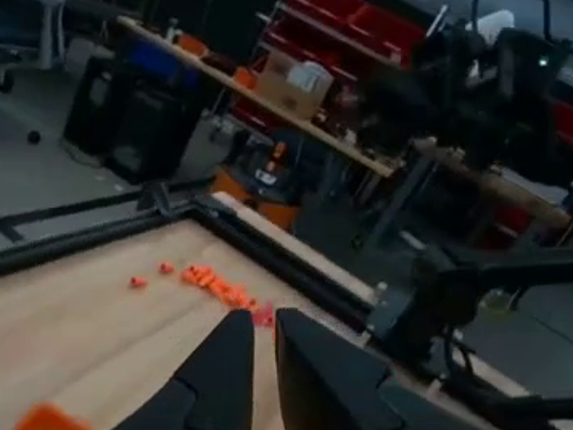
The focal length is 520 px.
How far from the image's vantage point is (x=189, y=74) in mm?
3285

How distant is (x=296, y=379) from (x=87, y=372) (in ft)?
1.250

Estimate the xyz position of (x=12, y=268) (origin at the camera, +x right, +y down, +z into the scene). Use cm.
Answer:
(-26.1, 5.0, 46.7)

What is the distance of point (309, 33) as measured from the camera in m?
4.073

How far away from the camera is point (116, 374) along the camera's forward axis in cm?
42.7

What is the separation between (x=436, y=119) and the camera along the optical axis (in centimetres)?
55.3

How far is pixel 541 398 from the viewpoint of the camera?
0.692 m

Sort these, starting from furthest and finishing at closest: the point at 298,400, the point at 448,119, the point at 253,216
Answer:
the point at 253,216
the point at 448,119
the point at 298,400

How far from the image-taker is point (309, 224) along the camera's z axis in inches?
128.84

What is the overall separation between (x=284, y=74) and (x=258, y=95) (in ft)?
0.557

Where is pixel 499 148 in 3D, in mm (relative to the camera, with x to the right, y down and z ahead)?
(232, -72, 610)

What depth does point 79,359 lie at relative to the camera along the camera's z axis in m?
0.419

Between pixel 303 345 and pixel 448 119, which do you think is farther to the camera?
pixel 448 119

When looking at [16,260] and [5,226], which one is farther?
[5,226]

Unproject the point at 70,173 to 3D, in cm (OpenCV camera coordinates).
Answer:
(-115.6, -22.5, 267.8)

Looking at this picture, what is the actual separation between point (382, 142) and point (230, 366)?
552 millimetres

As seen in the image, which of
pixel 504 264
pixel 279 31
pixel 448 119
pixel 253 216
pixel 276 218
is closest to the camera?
pixel 448 119

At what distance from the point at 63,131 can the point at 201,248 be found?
2701mm

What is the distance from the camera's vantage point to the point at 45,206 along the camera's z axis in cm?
226.2

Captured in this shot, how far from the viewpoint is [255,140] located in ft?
9.779

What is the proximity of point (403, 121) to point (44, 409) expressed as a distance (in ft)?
1.434

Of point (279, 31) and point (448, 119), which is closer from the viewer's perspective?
point (448, 119)

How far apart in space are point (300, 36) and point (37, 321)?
3951mm
